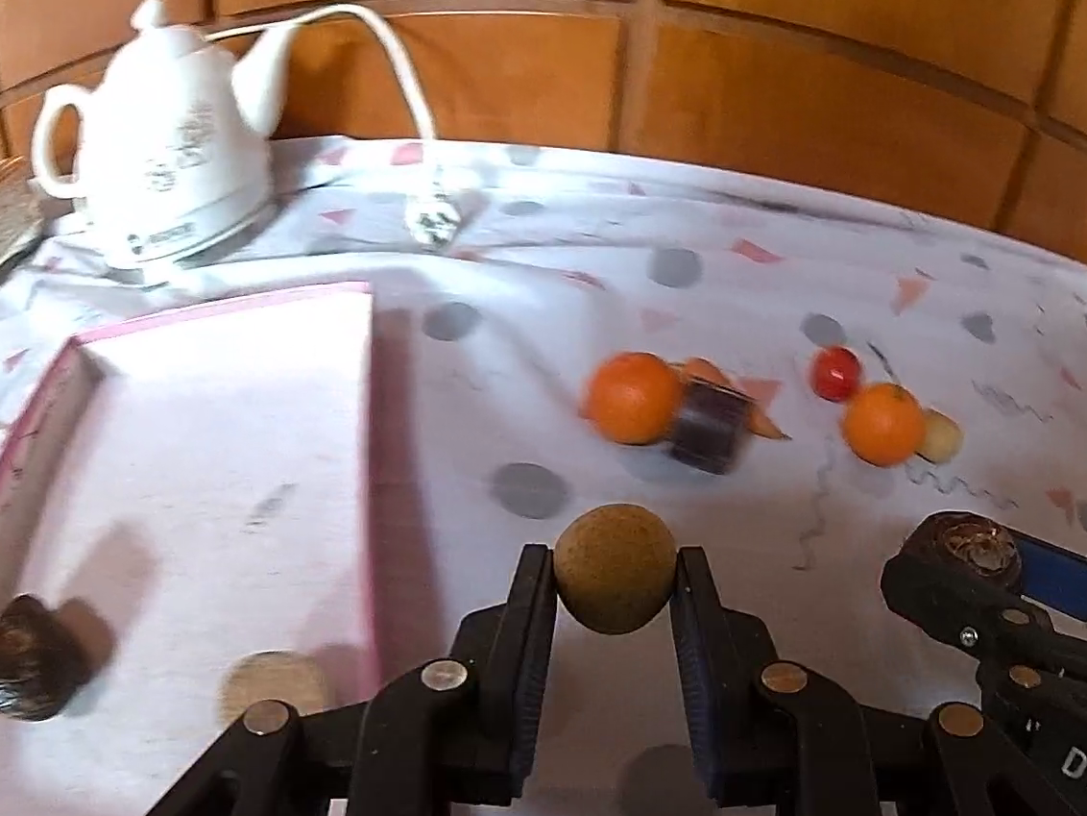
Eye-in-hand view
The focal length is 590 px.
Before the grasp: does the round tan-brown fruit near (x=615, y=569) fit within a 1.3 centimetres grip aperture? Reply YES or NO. NO
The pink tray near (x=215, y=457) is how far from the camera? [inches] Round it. That's 8 inches.
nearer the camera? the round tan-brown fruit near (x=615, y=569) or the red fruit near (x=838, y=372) The round tan-brown fruit, I think.
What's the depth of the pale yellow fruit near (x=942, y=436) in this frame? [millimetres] I'd estimate 258 millimetres.
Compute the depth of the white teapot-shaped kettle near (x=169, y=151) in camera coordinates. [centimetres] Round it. That's 27 centimetres.
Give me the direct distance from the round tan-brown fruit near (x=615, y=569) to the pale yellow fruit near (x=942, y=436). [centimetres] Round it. That's roughly 22 centimetres.
